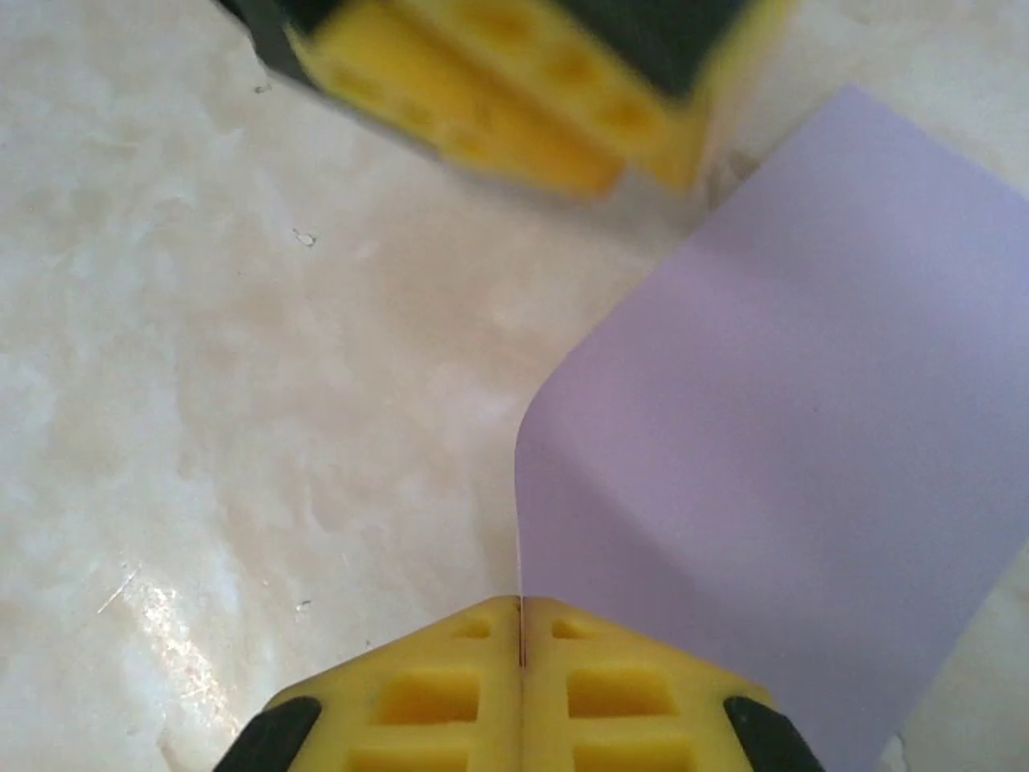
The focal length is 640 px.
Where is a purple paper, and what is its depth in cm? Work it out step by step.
Location: (774, 467)
Edges: (630, 298), (1011, 556)
Apparent size = sqrt((1011 - 630)^2 + (556 - 298)^2) = 460 px
Actual size: about 10.1 cm
Depth = focal length * actual size / apparent size = 640 * 10.1 / 460 = 14.1 cm
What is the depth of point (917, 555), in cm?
13.6
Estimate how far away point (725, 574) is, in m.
0.135
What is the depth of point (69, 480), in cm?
14.9
